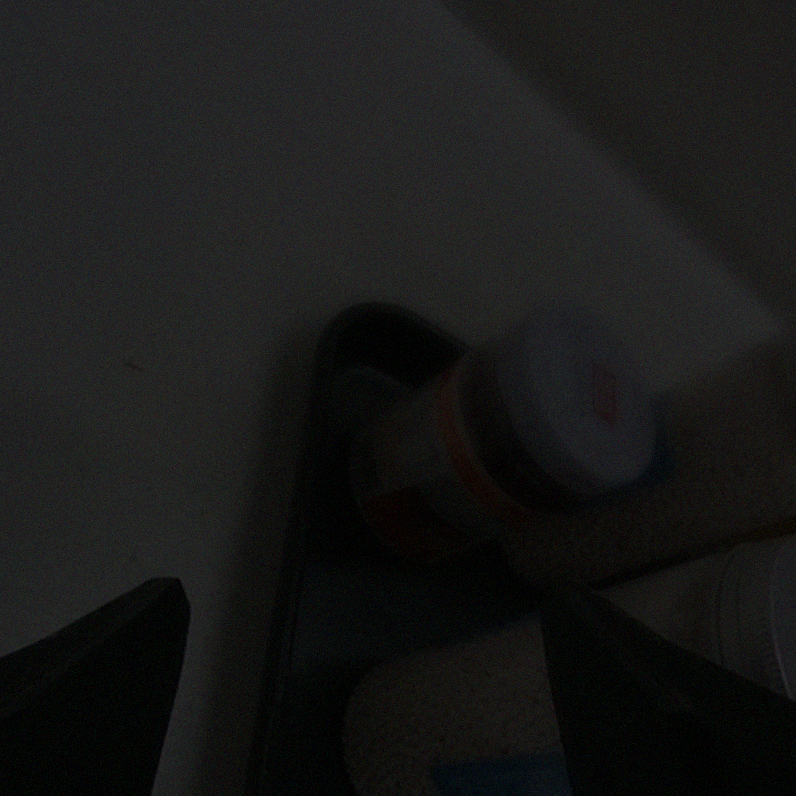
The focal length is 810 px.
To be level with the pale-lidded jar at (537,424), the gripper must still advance 8.3 centimeters.
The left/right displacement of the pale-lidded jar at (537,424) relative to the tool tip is 4.8 centimeters to the right.
